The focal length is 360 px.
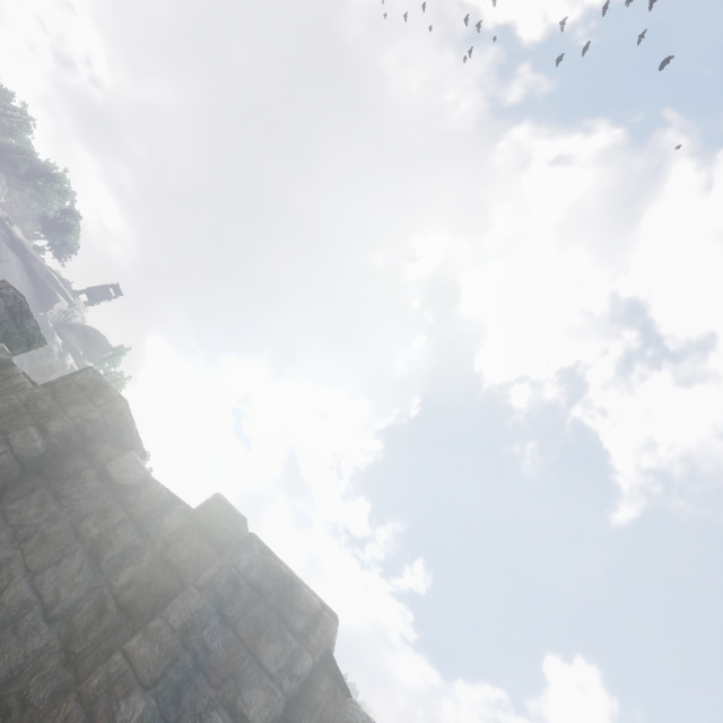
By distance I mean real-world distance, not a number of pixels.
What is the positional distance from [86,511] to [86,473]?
0.61 m

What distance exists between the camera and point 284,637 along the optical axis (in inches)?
124

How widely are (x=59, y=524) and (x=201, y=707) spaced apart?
2.79 m

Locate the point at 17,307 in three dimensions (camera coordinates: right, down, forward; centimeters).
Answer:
(-746, -116, 784)

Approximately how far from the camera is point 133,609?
3.56 m

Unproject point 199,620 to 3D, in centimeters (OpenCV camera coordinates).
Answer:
(-144, 230, 320)

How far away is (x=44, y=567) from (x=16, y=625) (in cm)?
53

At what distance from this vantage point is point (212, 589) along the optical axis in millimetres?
3416

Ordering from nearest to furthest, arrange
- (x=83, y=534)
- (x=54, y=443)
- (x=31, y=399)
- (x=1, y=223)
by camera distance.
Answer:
(x=83, y=534) → (x=54, y=443) → (x=31, y=399) → (x=1, y=223)

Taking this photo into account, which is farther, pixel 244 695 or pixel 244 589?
pixel 244 589

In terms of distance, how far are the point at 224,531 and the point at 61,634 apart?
1.56 metres

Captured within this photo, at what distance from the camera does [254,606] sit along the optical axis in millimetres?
3334

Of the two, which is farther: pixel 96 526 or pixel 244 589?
pixel 96 526

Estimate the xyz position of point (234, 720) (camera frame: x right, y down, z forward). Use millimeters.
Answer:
(-953, 2690, 2711)

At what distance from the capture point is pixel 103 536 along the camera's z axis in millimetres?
4117

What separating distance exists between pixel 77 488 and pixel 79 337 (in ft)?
274

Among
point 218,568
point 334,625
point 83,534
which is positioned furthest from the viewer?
point 83,534

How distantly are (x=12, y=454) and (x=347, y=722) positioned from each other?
15.8 feet

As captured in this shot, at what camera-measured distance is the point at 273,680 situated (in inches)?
115

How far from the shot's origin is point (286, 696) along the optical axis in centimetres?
287

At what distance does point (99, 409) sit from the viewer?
5.18m

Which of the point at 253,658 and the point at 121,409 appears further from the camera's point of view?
the point at 121,409

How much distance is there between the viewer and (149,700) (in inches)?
108
